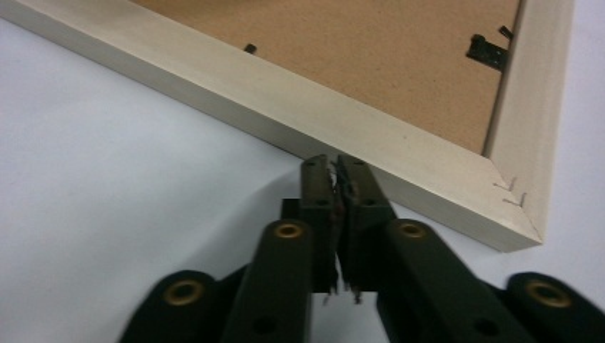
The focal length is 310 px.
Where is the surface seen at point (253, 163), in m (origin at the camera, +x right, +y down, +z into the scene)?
(-0.020, -0.003, 0.124)

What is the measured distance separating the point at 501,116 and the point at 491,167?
3.6 centimetres

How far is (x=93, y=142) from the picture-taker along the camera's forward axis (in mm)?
121

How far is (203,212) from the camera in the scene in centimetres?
11.4

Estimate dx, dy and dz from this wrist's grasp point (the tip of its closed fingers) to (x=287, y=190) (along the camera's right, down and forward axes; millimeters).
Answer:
(-15, 0, 7)

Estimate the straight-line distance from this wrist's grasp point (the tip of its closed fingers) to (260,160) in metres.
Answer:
0.03

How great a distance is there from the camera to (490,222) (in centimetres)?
11.1

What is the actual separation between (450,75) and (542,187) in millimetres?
66

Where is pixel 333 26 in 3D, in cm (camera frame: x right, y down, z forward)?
(1.6, -7.4, 15.8)

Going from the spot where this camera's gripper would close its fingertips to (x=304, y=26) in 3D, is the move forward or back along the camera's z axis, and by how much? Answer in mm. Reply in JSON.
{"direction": "forward", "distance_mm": 43}

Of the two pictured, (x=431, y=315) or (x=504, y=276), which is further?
(x=504, y=276)

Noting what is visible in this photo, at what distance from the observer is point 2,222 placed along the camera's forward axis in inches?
4.18

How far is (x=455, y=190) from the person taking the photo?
11.4 cm

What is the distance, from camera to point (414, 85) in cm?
14.8

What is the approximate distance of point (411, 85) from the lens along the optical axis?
0.15 meters

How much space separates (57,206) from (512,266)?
0.17 metres

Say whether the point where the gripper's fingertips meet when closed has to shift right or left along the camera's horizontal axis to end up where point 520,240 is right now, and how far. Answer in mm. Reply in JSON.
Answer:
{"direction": "right", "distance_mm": 69}

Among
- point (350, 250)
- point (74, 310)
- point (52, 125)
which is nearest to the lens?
point (350, 250)

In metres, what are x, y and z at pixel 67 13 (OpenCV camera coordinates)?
(-0.098, -0.066, 0.129)

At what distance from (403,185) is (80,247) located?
11.6cm

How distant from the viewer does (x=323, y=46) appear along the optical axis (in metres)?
0.15

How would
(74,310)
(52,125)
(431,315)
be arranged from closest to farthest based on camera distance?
(431,315)
(74,310)
(52,125)

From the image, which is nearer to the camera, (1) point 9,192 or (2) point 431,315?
(2) point 431,315

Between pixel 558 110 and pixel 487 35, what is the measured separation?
0.178 feet

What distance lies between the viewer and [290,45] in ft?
0.49

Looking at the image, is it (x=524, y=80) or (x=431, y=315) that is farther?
(x=524, y=80)
